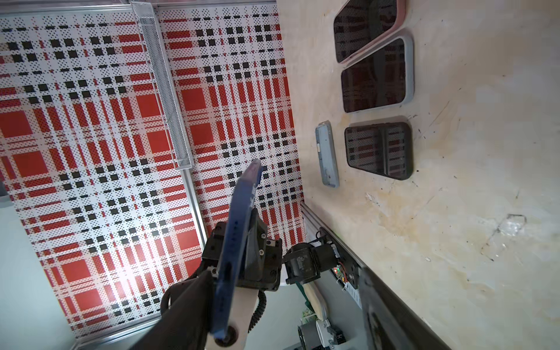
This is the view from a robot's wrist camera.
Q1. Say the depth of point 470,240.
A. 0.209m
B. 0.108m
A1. A. 0.209m

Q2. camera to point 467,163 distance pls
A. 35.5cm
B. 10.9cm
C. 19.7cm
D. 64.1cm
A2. C. 19.7cm

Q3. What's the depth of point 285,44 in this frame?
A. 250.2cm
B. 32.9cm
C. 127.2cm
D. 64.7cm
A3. D. 64.7cm

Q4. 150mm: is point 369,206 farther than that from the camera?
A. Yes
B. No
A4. A. Yes

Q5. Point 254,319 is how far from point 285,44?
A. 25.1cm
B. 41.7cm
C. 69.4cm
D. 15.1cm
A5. C. 69.4cm

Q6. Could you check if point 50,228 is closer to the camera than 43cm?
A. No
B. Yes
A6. A. No

